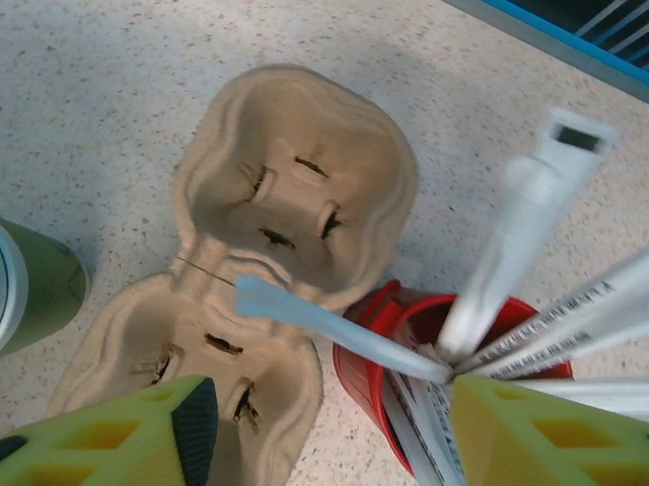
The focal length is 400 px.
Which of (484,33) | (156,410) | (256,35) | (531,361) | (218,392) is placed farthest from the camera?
(484,33)

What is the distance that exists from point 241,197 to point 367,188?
68 millimetres

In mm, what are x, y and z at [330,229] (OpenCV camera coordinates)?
(2, -10, 224)

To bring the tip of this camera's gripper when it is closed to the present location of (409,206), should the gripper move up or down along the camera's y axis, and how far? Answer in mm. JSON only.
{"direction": "up", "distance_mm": 54}

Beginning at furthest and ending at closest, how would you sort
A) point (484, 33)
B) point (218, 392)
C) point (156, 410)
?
point (484, 33) > point (218, 392) > point (156, 410)

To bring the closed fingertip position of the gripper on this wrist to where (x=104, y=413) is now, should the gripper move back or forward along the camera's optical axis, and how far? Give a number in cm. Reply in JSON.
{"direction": "back", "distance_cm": 2.2}

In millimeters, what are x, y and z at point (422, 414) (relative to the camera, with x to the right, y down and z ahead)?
(45, 79, 186)

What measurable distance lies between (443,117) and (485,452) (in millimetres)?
285

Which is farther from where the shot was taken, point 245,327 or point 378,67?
point 378,67

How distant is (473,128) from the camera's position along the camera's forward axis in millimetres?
317

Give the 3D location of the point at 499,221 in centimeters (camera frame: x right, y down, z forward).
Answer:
(5.3, -0.8, 12.0)

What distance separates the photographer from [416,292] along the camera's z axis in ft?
0.674

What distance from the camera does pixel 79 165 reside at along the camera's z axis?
0.265m

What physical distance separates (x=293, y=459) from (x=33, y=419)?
0.612 feet

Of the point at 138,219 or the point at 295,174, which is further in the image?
the point at 138,219

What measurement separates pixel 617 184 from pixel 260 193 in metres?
0.310

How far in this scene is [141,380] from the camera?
19.1 centimetres

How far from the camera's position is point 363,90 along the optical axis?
0.304m

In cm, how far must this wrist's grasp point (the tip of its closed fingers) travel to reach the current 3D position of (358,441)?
21.6

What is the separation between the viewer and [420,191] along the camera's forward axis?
0.305 metres

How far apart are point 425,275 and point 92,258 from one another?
23.3 centimetres

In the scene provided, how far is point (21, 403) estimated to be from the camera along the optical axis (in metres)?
0.248

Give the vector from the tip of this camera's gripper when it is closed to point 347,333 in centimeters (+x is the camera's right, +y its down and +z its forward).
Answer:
(0.5, -0.8, 3.0)

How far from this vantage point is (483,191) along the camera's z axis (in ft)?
1.030

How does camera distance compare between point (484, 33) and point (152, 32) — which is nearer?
point (152, 32)

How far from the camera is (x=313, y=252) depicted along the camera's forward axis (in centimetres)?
22.0

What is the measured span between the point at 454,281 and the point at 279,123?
0.595ft
